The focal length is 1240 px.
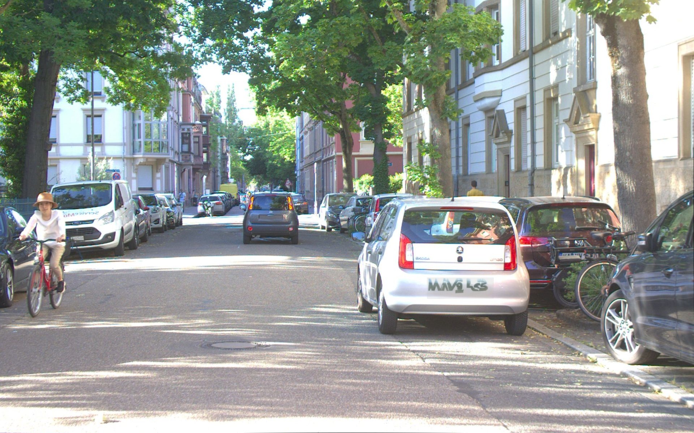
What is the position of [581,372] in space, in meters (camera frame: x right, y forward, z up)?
(2.10, 11.02, -1.42)

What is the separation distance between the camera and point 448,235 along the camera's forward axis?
13134mm

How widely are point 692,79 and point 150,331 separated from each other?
11.3 m

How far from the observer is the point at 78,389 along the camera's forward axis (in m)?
9.72

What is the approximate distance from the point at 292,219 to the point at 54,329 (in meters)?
21.2

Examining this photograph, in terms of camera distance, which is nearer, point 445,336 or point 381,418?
point 381,418

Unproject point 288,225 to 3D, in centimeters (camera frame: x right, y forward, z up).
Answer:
(-158, 3525, -38)

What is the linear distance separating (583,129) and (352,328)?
14.7 metres

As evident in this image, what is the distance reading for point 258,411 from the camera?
8649 millimetres

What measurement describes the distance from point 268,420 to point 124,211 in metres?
23.5

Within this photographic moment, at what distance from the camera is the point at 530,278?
1318 cm

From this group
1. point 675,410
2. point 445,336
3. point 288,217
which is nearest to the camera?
point 675,410

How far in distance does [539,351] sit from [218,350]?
3.18 meters

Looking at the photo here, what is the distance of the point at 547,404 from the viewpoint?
9239 mm

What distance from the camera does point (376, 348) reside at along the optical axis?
484 inches

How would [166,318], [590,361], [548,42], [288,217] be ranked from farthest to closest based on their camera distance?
1. [288,217]
2. [548,42]
3. [166,318]
4. [590,361]

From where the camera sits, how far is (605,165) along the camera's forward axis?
27.0 metres

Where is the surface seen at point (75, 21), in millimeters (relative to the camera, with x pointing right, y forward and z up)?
(-8804, 40560, 6231)

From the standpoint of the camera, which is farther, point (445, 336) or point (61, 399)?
point (445, 336)

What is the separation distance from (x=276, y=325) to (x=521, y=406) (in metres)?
5.53

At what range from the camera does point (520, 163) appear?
36.2m

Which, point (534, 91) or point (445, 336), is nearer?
point (445, 336)

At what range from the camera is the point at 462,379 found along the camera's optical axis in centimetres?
1036
